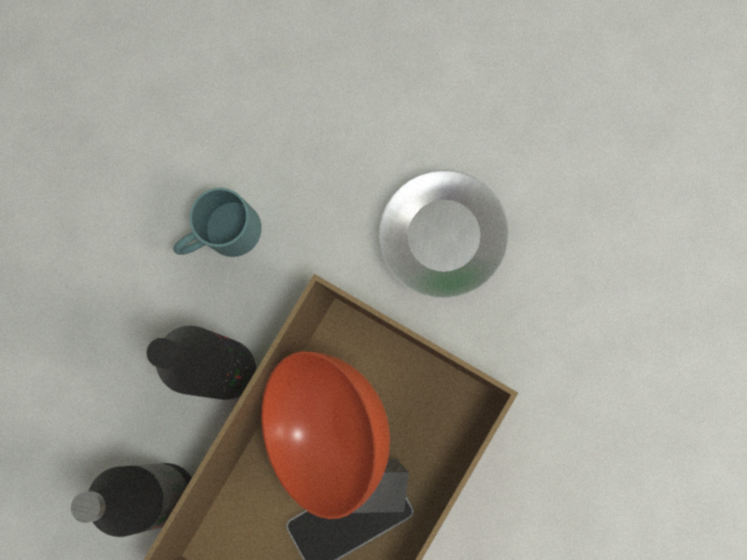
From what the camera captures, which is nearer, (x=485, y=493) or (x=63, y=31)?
(x=485, y=493)

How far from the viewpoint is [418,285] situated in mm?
1486

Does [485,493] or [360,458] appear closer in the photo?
[360,458]

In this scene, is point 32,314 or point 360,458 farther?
point 32,314

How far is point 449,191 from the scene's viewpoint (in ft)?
4.93

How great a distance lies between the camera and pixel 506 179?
1508 mm

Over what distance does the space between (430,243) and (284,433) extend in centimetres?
30.4

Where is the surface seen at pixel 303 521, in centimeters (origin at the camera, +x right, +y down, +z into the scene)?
(-8.4, 29.3, 146.6)

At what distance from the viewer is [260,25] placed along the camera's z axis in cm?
156.5

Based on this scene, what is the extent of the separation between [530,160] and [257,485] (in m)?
0.53

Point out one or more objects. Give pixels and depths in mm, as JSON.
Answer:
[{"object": "bottle", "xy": [202, 363], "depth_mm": 1291}, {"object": "mug", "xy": [221, 224], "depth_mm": 1532}]

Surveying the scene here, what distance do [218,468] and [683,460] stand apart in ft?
1.81

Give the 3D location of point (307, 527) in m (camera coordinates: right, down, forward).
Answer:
(-0.080, 0.300, 1.465)

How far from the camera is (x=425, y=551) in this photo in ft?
4.24

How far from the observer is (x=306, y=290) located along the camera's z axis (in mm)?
1341

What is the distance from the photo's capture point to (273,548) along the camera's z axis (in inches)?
58.02

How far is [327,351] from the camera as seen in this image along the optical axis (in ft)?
4.92

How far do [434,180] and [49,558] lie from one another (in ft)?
2.20
